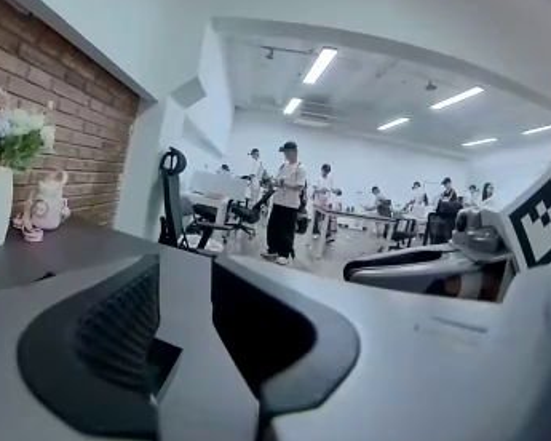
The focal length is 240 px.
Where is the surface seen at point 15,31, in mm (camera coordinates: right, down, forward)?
(-682, -479, 251)

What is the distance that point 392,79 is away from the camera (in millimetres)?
4048

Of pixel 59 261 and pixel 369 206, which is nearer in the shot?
pixel 59 261

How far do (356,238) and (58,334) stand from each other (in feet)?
20.714

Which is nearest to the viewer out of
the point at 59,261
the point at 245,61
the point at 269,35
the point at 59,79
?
the point at 59,261

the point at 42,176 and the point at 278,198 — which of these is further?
the point at 278,198

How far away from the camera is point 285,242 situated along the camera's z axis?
366.5 cm

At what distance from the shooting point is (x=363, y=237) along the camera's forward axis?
6.032m

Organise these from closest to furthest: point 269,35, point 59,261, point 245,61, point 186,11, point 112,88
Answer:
point 59,261 → point 112,88 → point 186,11 → point 269,35 → point 245,61

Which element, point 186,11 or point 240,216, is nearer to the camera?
point 186,11

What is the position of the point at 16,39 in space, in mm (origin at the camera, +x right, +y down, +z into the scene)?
(-690, -464, 270)

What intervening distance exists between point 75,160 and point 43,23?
585mm

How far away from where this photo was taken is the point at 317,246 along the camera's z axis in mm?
4583

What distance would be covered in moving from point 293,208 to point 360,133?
3.223m

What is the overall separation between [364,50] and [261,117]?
12.275 feet

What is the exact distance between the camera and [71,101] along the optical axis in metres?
0.607

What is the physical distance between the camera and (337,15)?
1267 millimetres

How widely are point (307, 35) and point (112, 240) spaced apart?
68.13 inches

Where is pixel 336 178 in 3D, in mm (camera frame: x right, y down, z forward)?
(1390, -905, 5678)

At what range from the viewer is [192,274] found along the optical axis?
0.700 metres

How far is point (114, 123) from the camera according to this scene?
0.968 m

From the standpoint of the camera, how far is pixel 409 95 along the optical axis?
4.569m

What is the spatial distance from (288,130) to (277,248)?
2824mm
